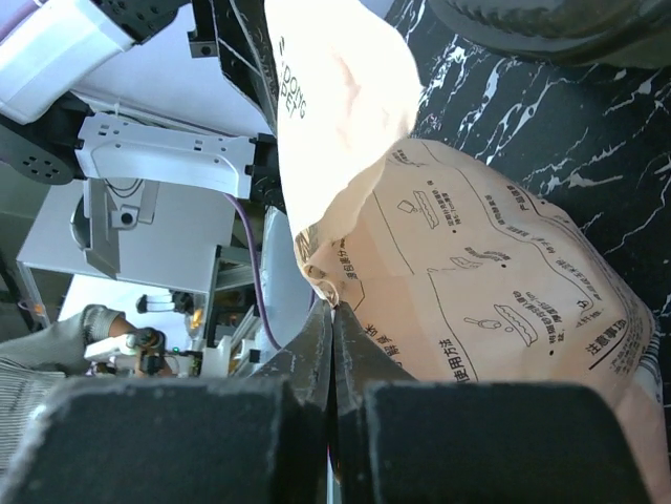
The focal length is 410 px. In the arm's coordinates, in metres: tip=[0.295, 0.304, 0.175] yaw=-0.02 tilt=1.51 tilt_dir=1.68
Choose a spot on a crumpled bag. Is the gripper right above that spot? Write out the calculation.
Crumpled bag: at (493, 294)
Where the gripper would land: (379, 318)
Offset right in the image ≈ 0.020 m
Offset up in the image ≈ 0.010 m
Image right, in the arm's axes = (cos(yaw), sin(yaw)) = (cos(-0.02), sin(-0.02)) = (1.000, -0.020)
Image up, in the arm's axes = (-sin(yaw), cos(yaw)) = (0.020, 1.000)
Move = offset right * image right + offset up * image up = 0.020 * (1.000, -0.020) + 0.010 * (0.020, 1.000) = (0.020, 0.010) m
Goal = tip + move = (0.295, 0.304) + (0.020, 0.010) = (0.315, 0.314) m
Distance to move = sqrt(0.020^2 + 0.010^2) = 0.022 m
Lined up (within 0.02 m)? 0.022 >= 0.02, so no
